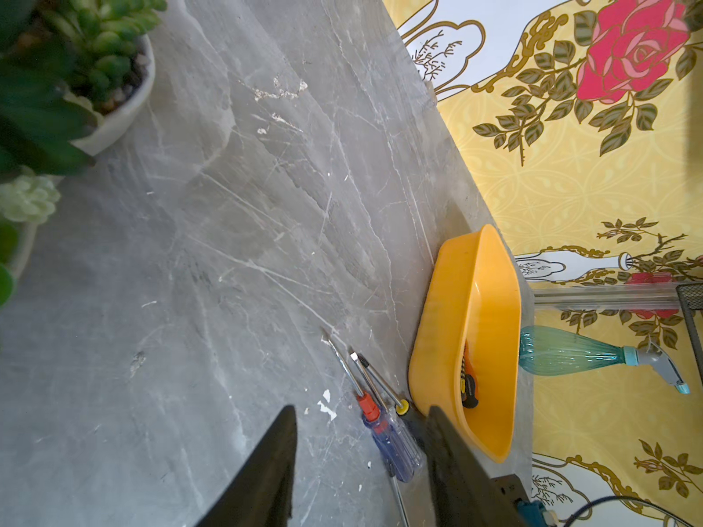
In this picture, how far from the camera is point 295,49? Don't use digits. Two hundred fifty-eight millimetres.
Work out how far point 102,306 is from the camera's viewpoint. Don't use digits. One hundred forty-nine millimetres.
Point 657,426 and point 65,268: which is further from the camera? Point 657,426.
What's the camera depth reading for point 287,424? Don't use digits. Eighty-nine millimetres.
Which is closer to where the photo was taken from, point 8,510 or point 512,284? Point 8,510.
